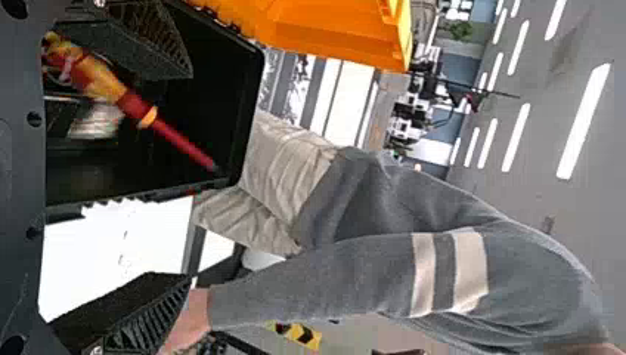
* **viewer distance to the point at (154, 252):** 0.5 m
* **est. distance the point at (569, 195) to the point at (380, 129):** 4.3 m
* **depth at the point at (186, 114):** 0.4 m
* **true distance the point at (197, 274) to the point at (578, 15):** 6.1 m
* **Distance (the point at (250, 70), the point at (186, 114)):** 0.1 m
